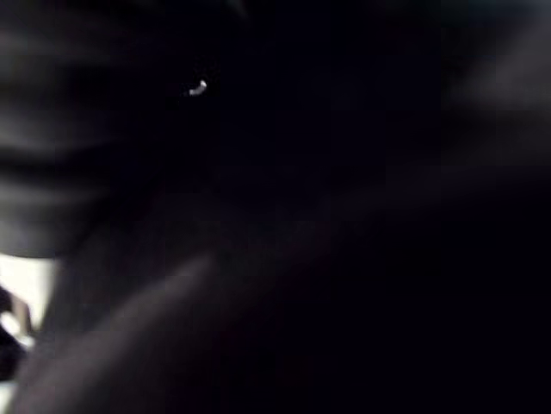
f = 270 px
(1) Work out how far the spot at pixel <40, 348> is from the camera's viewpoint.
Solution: 6.7 cm or so.
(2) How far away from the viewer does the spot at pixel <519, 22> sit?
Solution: 6.0 cm from the camera.
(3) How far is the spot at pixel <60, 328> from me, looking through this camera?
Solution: It's roughly 6.5 cm from the lens.
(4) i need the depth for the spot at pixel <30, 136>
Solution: Maybe 7.6 cm.
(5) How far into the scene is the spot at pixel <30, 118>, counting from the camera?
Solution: Somewhere near 7.4 cm.
